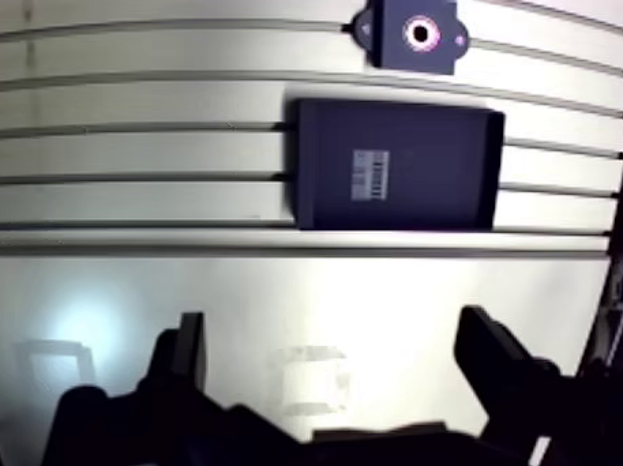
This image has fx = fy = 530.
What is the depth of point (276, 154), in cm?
50.2
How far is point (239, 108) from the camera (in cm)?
48.4
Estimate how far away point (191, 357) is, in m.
0.137
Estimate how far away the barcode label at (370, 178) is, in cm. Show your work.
Physical size ≈ 5.1 cm
Edge pixels: (370, 150), (370, 200)
Apparent size = 200 - 150 = 50 px
Depth = focal length * physical size / apparent size = 530 * 5.1 / 50 = 54.1 cm
